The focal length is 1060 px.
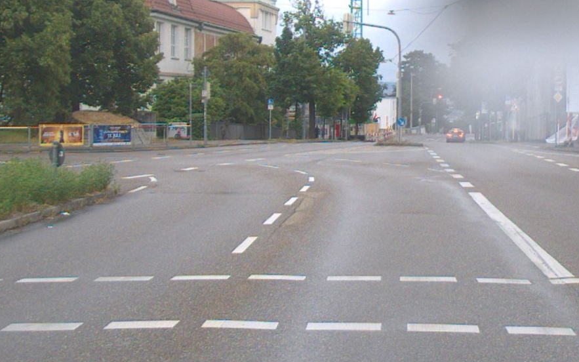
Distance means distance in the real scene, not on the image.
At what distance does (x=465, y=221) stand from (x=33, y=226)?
234 inches

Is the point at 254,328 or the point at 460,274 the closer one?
the point at 254,328

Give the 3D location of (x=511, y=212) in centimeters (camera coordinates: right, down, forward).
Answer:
(339, 48, 1604)

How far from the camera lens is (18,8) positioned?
5100 centimetres

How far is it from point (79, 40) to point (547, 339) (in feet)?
180

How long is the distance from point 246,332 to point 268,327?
0.16 m

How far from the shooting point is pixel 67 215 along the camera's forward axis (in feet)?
54.5

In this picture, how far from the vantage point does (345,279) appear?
9.77 m

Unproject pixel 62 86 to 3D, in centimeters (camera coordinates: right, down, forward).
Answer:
(-1226, -498, 5950)

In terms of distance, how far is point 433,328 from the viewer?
7511 millimetres

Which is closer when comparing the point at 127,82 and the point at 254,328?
the point at 254,328

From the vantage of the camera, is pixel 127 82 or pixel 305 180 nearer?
pixel 305 180

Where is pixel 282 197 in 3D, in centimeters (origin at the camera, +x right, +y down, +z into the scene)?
(-12, 27, 1937)

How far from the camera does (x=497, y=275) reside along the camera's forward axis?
33.0 ft

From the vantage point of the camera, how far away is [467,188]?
21.1m

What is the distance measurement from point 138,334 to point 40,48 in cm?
4606

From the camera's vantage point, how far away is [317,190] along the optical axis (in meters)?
20.7

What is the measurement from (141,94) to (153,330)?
57964 mm

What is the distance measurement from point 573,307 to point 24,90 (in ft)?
165

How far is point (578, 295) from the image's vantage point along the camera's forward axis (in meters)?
8.89

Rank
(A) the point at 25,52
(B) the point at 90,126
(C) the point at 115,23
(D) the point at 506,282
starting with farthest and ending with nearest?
1. (C) the point at 115,23
2. (A) the point at 25,52
3. (B) the point at 90,126
4. (D) the point at 506,282

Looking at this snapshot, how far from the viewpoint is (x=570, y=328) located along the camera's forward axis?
7420mm

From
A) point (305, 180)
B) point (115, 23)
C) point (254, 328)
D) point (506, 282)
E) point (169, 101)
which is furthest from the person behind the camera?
point (169, 101)
